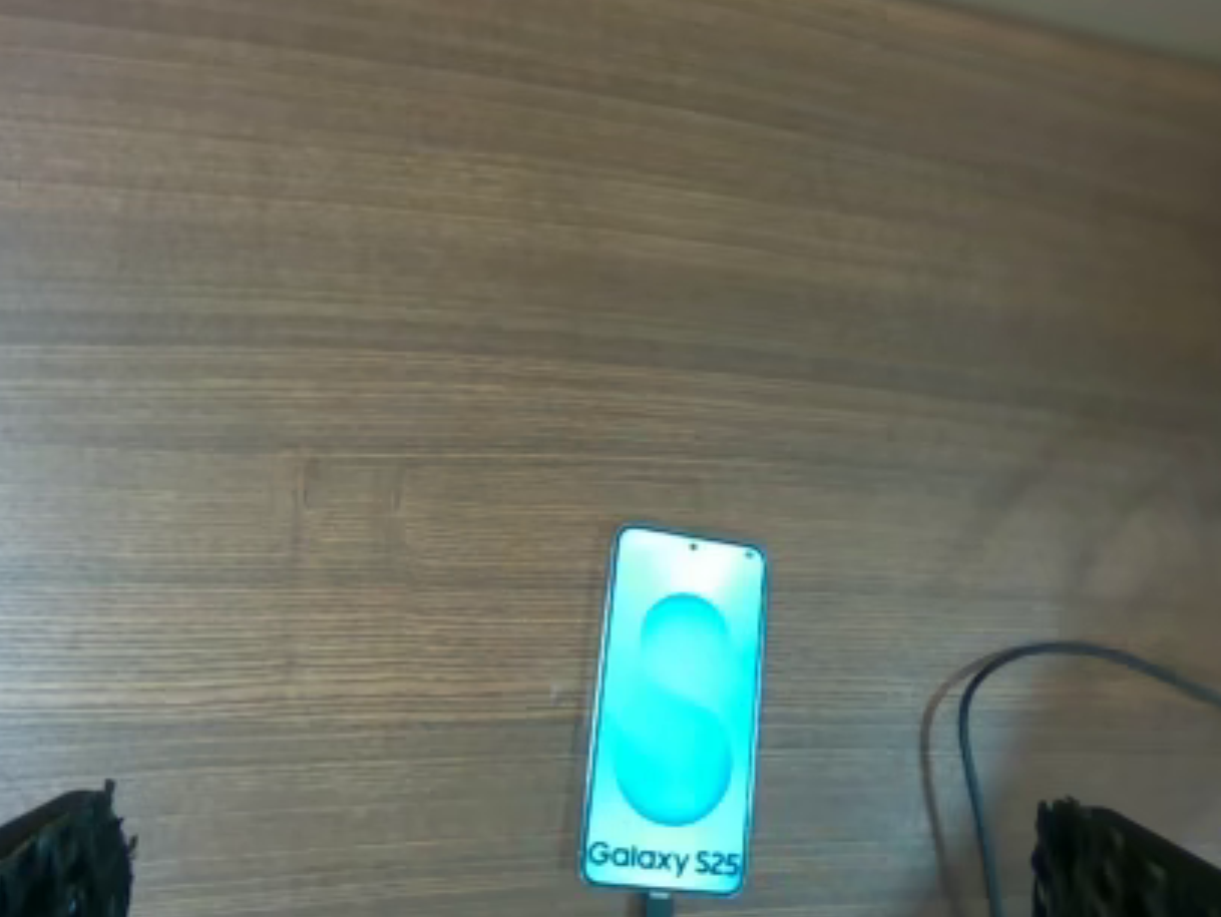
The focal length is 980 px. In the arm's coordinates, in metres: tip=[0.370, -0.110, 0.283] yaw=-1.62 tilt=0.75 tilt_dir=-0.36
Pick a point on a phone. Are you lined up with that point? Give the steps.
Phone: pixel (681, 647)
Going straight down, the gripper lands at: (380, 775)
Error right in the image ≈ 0.120 m
Error up in the image ≈ 0.053 m
Image right, in the arm's axes = (cos(yaw), sin(yaw)) = (cos(-1.62), sin(-1.62)) = (-0.049, -0.999)
Image up, in the arm's axes = (-sin(yaw), cos(yaw)) = (0.999, -0.049)
Move = error right × image right + error up × image up = 0.120 × (-0.049, -0.999) + 0.053 × (0.999, -0.049) = (0.047, -0.122) m
Goal = tip + move = (0.370, -0.110) + (0.047, -0.122) = (0.417, -0.232) m
Distance to move = √(0.047² + (-0.122)²) = 0.131 m
Lined up (within 0.02 m)? 0.131 ≥ 0.02, so no
